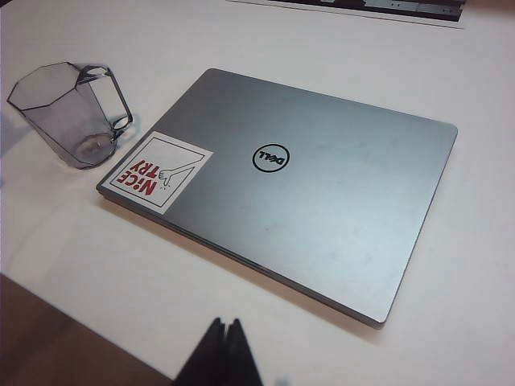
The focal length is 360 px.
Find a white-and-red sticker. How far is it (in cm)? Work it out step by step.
Position in the image: (158, 170)
Edge pixels: (132, 199), (181, 140)
Span in pixels = √((181 - 132)² + (199 - 140)²) = 77 px
Real span ≈ 8.9 cm
Depth = focal length · real span / span in pixels = 360 · 8.9 / 77 = 41.6 cm
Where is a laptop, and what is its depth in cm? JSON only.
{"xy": [306, 185], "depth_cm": 36.4}
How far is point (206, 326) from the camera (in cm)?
31.5
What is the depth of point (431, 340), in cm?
28.3
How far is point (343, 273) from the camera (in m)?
0.306
